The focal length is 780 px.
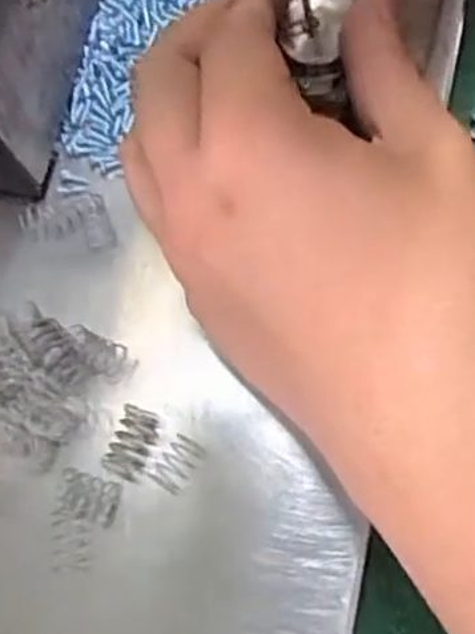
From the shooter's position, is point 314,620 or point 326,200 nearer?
point 326,200

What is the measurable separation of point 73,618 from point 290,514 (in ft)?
0.24

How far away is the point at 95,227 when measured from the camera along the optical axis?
0.26 m

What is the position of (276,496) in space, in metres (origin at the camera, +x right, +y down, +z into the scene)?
(0.012, 0.053, 0.231)

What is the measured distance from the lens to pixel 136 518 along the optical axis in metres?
0.23

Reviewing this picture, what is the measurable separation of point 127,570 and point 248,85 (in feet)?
0.47

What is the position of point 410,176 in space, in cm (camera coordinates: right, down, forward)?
(4.1, -3.4, 18.4)

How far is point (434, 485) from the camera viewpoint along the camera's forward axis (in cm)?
17.6

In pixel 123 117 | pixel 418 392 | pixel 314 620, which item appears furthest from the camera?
pixel 123 117

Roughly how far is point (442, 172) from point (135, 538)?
13.6 cm

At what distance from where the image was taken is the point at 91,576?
0.762 feet

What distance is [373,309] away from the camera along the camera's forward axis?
0.572 ft

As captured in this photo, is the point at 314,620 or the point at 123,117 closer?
the point at 314,620

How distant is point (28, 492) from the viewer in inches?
9.44

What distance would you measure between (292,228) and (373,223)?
1.8 cm

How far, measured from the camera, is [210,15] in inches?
8.58

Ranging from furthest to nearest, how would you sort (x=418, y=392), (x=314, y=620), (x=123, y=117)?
(x=123, y=117) > (x=314, y=620) > (x=418, y=392)

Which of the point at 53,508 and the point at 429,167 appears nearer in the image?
the point at 429,167

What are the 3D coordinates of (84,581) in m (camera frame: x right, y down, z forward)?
(-0.045, 0.079, 0.233)

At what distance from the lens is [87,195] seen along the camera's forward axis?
0.27 meters

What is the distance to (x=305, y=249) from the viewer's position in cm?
17.6

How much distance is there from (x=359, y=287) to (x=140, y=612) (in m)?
0.12
